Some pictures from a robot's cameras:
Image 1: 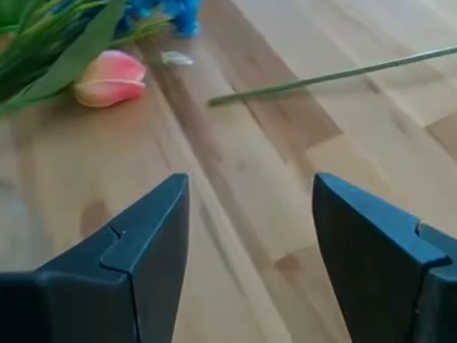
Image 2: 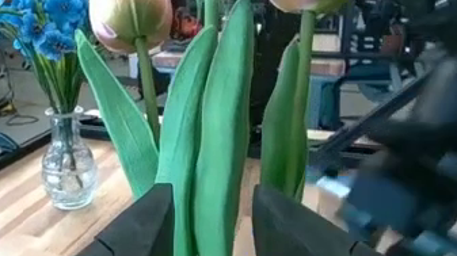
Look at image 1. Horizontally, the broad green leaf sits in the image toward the left.
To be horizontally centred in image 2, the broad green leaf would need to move right.
